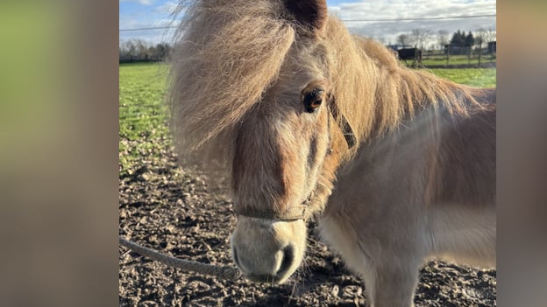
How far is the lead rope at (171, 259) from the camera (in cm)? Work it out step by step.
Edges: (120, 244), (240, 276)
Physical size ≈ 23.7 cm
Size in the image = sqrt((240 - 120)^2 + (276 - 244)^2) = 124 px
Focal length ≈ 510 px
Distance from the camera = focal length * physical size / size in the image = 510 * 23.7 / 124 = 97.5 cm
